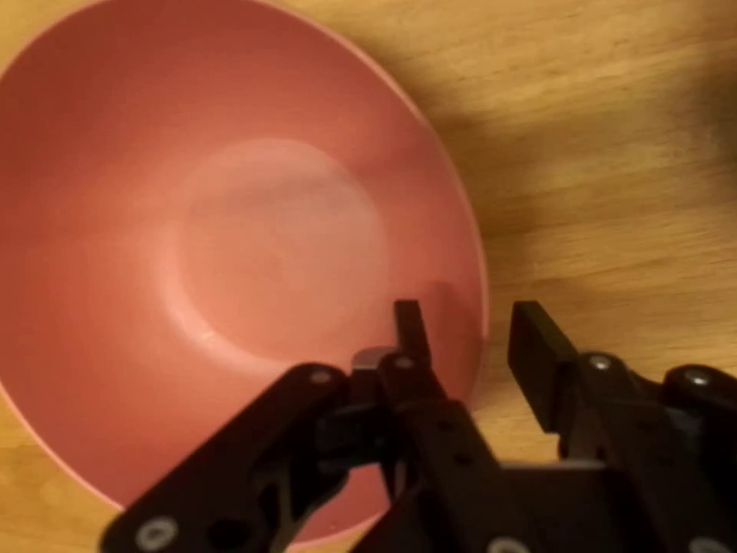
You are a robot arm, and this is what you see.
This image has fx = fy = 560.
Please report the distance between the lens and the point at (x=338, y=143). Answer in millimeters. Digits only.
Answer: 200
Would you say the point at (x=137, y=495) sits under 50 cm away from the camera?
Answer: yes
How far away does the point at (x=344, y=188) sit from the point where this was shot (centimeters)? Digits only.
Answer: 21.0
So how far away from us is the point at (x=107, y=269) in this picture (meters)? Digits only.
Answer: 0.225
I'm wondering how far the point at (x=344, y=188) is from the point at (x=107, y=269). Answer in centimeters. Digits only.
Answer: 10.1
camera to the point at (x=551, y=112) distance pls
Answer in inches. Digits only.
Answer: 7.5
